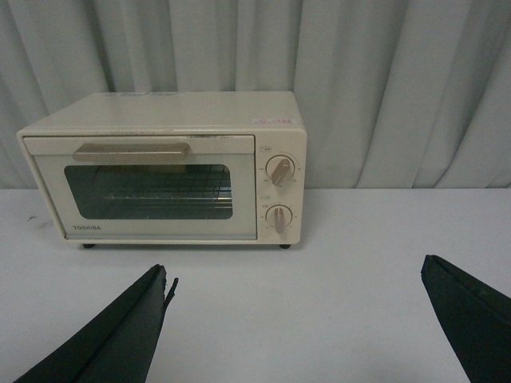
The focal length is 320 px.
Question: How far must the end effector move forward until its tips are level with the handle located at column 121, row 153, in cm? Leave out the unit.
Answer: 26.8

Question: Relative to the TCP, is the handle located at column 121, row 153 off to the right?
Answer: No.

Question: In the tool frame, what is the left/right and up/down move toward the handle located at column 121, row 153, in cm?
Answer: left by 16.5; down by 7.3

